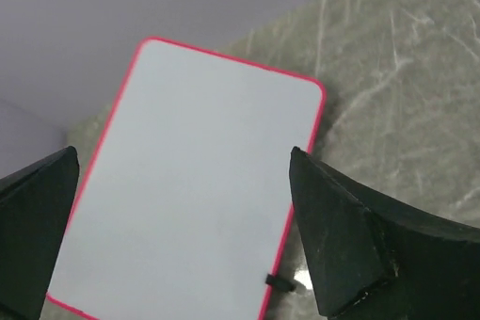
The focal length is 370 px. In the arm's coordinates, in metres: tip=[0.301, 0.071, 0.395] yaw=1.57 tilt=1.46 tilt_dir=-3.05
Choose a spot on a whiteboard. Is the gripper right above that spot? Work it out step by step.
Whiteboard: at (180, 225)
Going straight down, the gripper lands at: (422, 270)
Offset right in the picture ≈ -0.264 m
Offset up in the picture ≈ 0.072 m
Picture right, in the arm's axes = (cos(yaw), sin(yaw)) = (cos(1.57), sin(1.57)) = (0.001, 1.000)
Picture up, in the arm's axes = (-sin(yaw), cos(yaw)) = (-1.000, 0.001)
Move = offset right · picture right + offset up · picture up = -0.264 · (0.001, 1.000) + 0.072 · (-1.000, 0.001) = (-0.072, -0.264) m
Target = tip + move = (0.301, 0.071) + (-0.072, -0.264) = (0.229, -0.193) m
Distance to move = √((-0.072)² + (-0.264)²) = 0.274 m
Lined up (within 0.02 m)? 0.274 ≥ 0.02, so no
